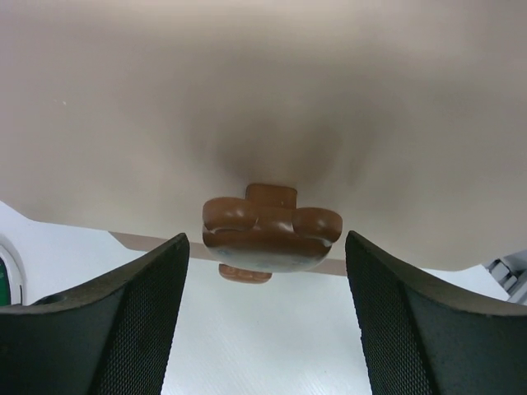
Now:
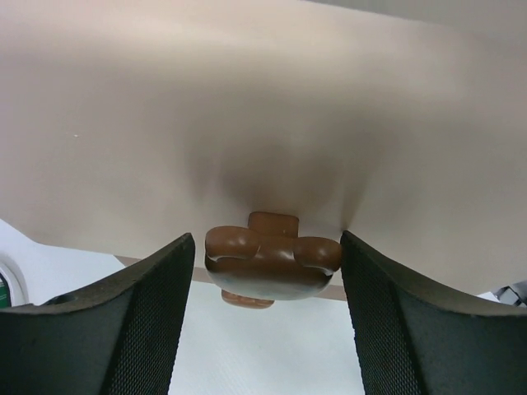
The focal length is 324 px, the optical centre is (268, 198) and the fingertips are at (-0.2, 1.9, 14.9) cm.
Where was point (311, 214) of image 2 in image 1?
[309, 186]
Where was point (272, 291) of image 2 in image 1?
[271, 263]
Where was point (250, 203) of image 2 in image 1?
[248, 175]
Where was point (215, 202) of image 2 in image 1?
[211, 175]
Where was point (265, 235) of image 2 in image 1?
[263, 206]
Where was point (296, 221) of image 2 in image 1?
[295, 193]
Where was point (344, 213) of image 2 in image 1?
[342, 186]
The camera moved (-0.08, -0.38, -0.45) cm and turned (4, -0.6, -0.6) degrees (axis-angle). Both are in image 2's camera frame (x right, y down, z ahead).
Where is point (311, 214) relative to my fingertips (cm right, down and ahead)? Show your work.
Same point in image 1: (309, 186)
Lens distortion: small
With the camera's turn undone = (309, 186) rotated by (-4, 0.6, 0.6) degrees = (312, 209)
Parallax in y = 209 - 214 = -5 px, too small to triangulate
Depth by eye: about 13.4 cm
Right of the camera = (x - centre x) * depth / focal length = (311 - 268) * 13.4 / 324 = 1.8 cm
Down from the camera = (y - centre y) * depth / focal length = (214 - 198) * 13.4 / 324 = 0.7 cm
Offset = (right, down, depth) - fingertips = (1.8, 0.7, 13.4) - (-0.2, 1.9, 14.9) = (2.0, -1.2, -1.5) cm
Is that point where the fingertips would close? no
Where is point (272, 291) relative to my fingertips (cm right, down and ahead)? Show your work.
Same point in image 1: (271, 263)
Lens distortion: small
With the camera's turn undone = (271, 263) rotated by (-4, 0.6, 0.6) degrees = (274, 287)
Parallax in y = 287 - 291 = -4 px, too small to triangulate
Depth by eye: about 13.4 cm
Right of the camera = (x - centre x) * depth / focal length = (272 - 268) * 13.4 / 324 = 0.2 cm
Down from the camera = (y - centre y) * depth / focal length = (291 - 198) * 13.4 / 324 = 3.8 cm
Offset = (right, down, depth) - fingertips = (0.2, 3.8, 13.4) - (-0.2, 1.9, 14.9) = (0.4, 1.9, -1.5) cm
Is that point where the fingertips would close? maybe
